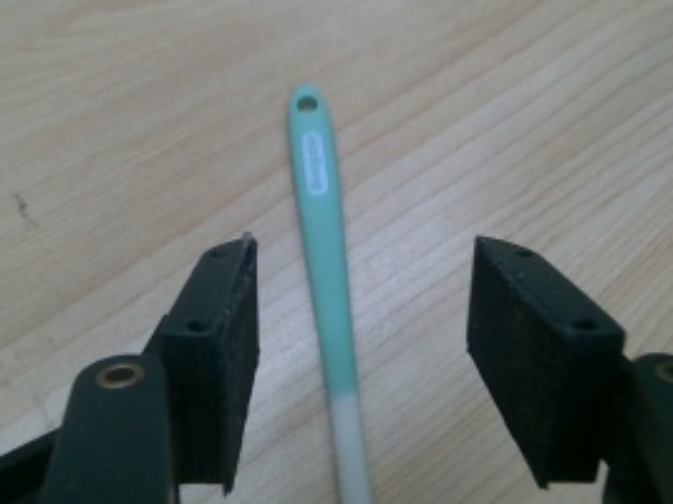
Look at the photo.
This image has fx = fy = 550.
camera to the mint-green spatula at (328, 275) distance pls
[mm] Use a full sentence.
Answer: Along the camera's viewing axis, the mint-green spatula at (328, 275) is 174 mm out.
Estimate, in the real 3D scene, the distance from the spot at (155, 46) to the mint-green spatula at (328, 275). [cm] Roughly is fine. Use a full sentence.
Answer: A straight line from the spot at (155, 46) to the mint-green spatula at (328, 275) would be 12 cm long.
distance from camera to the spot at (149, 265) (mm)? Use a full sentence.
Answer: The spot at (149, 265) has a depth from the camera of 180 mm.
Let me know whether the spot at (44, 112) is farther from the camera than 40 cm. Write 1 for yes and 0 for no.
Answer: 0
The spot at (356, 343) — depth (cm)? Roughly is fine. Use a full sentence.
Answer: Looking through the camera, the spot at (356, 343) is about 17 cm away.
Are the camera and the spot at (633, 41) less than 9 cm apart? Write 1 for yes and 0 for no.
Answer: 0
